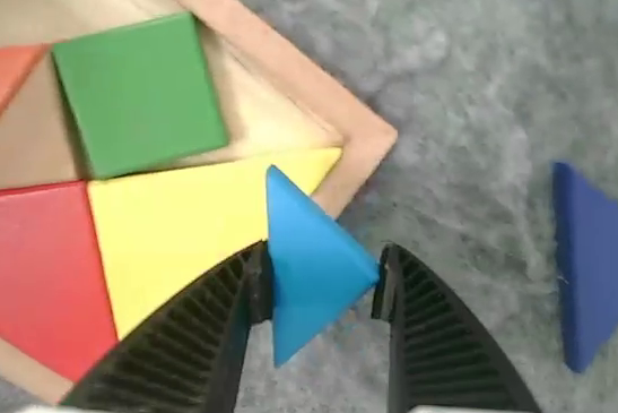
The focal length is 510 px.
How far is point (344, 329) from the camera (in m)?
0.159
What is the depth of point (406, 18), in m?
0.145
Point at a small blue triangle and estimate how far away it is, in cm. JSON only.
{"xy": [323, 268], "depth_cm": 12.0}
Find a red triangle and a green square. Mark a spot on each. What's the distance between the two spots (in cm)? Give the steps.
Red triangle: pixel (25, 274), depth ≈ 13.7 cm
Green square: pixel (142, 99), depth ≈ 13.2 cm
Gap across the image ≈ 5.7 cm
Depth gap = 13.7 − 13.2 = 0.5 cm
Straight-line distance = √(gap across the image² + depth gap²) = √(5.7² + 0.5²) = 5.7 cm
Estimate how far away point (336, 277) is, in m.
0.119
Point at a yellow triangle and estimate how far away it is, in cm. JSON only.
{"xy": [167, 224], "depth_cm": 13.9}
